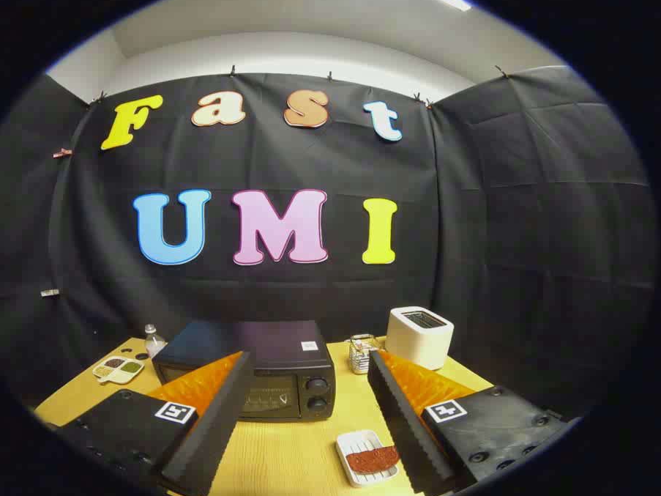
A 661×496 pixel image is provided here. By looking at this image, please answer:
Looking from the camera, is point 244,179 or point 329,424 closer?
point 329,424

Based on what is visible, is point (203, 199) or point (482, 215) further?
point (482, 215)

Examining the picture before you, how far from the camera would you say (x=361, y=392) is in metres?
0.50

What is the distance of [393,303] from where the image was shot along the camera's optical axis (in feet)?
3.53

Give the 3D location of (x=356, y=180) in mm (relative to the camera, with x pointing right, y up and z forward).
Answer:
(117, 341, 1021)

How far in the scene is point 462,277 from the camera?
1.06 meters

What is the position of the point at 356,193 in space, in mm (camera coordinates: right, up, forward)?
(114, 274, 1019)

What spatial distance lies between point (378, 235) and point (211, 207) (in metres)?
0.71

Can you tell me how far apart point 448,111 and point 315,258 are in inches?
48.17

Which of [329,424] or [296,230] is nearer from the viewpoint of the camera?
[329,424]

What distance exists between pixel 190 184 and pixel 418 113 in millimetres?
1302

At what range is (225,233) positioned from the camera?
85.4cm

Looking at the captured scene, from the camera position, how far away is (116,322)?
26.13 inches

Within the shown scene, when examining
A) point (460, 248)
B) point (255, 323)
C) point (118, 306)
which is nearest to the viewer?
point (255, 323)

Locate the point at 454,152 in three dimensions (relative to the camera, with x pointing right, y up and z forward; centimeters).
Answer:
(67.1, 58.0, 105.9)

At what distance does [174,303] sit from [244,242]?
0.41 m

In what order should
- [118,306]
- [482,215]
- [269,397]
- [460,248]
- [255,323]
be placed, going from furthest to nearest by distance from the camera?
[460,248] > [482,215] > [118,306] > [255,323] > [269,397]

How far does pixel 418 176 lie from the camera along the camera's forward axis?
1.12m

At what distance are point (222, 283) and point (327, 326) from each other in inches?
18.92

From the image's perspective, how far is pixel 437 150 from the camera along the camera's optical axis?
3.778 feet

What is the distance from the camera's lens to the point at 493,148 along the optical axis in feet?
2.77

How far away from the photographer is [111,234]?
67.1 cm

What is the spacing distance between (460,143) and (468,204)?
1.251 ft
